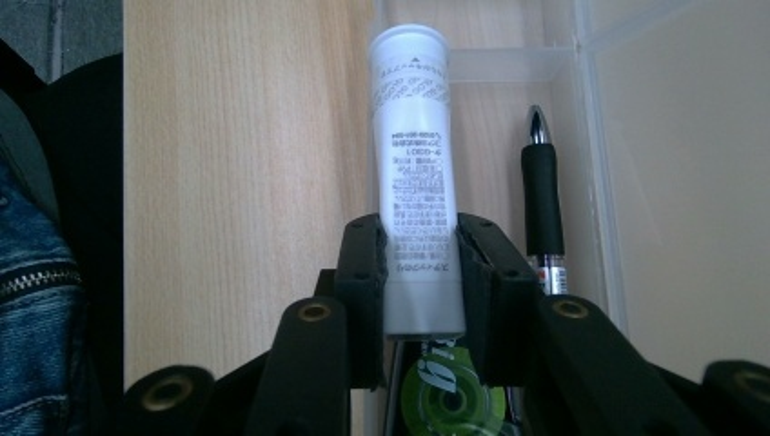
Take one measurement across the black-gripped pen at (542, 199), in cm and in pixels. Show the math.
Physical size ≈ 1.1 cm
Edge pixels: (526, 201), (559, 199)
Size in the image = √((559 − 526)² + (201 − 199)²) = 33 px
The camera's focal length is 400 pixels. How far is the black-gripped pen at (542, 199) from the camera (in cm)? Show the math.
Depth = focal length × physical size ÷ size in the image = 400 × 1.1 ÷ 33 = 13.3 cm
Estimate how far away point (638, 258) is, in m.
0.14
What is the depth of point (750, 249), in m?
0.14
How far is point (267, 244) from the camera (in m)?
0.14
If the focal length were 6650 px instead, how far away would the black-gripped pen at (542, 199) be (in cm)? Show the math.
Depth = focal length × physical size ÷ size in the image = 6650 × 1.1 ÷ 33 = 221.7 cm
